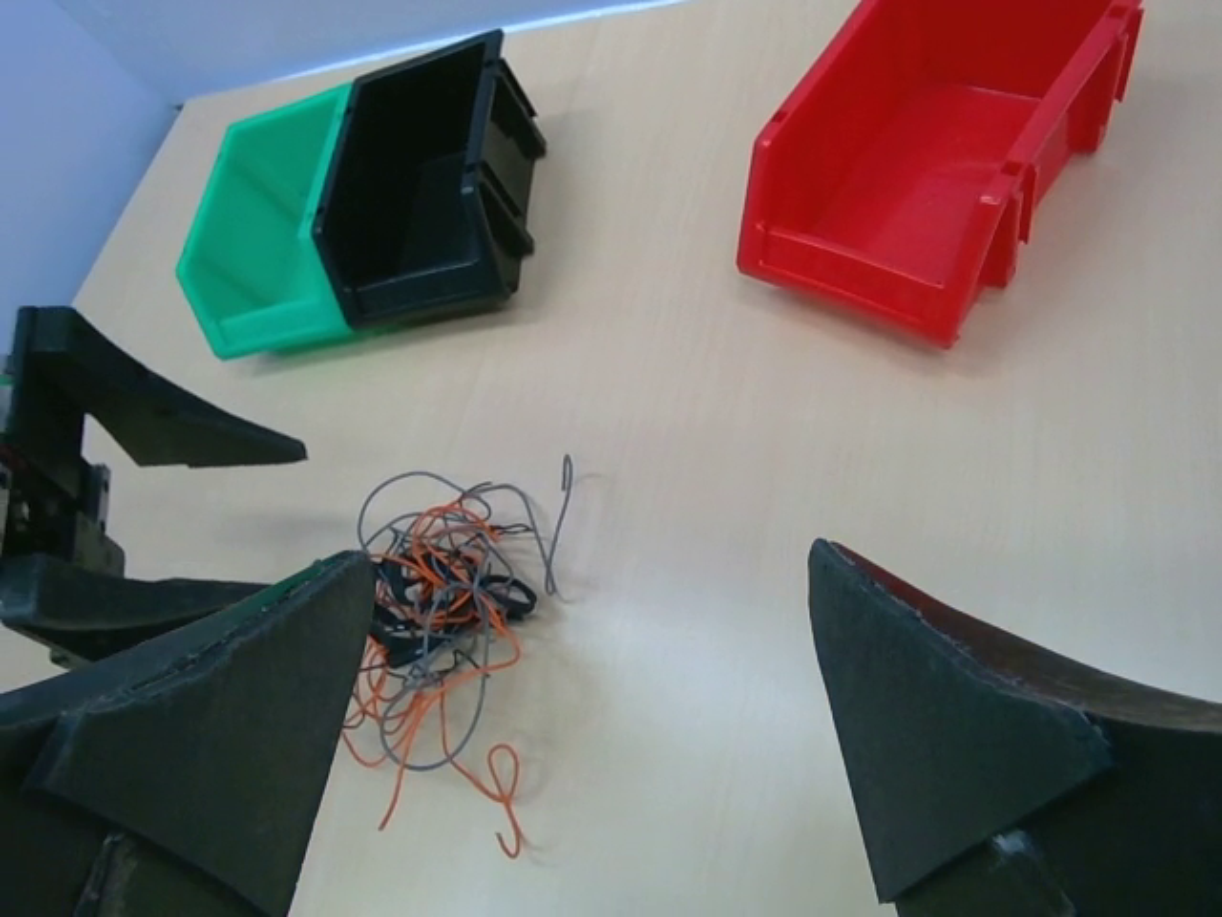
The breadth of the black bin at pixel (422, 237) is about 16.7cm.
The black bin at pixel (422, 237) has a depth from the camera of 54.9cm.
